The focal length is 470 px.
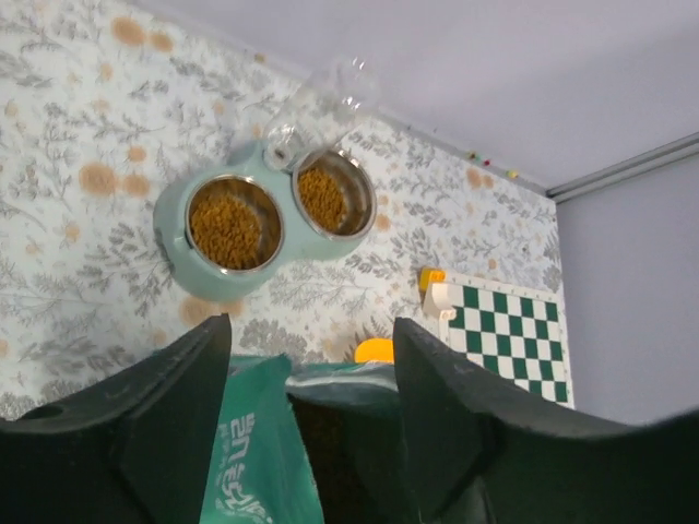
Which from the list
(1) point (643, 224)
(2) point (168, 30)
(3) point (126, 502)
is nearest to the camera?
(3) point (126, 502)

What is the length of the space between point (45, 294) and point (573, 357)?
901 millimetres

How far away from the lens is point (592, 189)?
989 millimetres

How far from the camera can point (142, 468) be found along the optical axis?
73 millimetres

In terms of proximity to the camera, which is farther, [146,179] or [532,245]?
[532,245]

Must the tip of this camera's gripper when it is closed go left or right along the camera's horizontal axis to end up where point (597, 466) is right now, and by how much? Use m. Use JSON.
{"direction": "right", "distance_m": 0.037}

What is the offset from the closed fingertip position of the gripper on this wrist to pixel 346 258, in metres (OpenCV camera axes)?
(0.007, -0.026, 0.523)

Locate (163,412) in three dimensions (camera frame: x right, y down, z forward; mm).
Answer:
(-34, 27, 83)

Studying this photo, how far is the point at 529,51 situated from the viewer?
0.671 m

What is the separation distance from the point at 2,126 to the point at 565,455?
57.9cm

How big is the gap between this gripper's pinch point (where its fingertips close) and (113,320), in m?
0.404

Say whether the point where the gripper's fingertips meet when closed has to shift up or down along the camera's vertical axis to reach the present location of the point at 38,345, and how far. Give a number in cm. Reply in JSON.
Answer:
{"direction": "down", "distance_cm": 6.0}

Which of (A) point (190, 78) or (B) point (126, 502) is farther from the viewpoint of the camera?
(A) point (190, 78)

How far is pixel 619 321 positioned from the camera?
2.936 ft

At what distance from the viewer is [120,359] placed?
0.469 meters

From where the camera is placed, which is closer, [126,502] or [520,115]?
[126,502]

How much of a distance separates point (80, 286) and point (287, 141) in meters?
0.279

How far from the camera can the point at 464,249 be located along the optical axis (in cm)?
82.4

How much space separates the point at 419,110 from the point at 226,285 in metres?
0.473

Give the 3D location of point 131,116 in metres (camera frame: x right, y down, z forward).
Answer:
(-0.258, -0.173, 0.538)

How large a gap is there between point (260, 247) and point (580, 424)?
515mm

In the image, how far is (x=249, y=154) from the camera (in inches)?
22.42

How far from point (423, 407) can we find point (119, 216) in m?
0.487

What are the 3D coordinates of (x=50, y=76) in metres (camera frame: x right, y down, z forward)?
(-0.331, -0.205, 0.495)

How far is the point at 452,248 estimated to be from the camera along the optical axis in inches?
31.72

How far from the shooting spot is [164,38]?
0.588 m

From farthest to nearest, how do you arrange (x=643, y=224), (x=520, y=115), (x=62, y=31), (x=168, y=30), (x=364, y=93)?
1. (x=643, y=224)
2. (x=520, y=115)
3. (x=168, y=30)
4. (x=62, y=31)
5. (x=364, y=93)
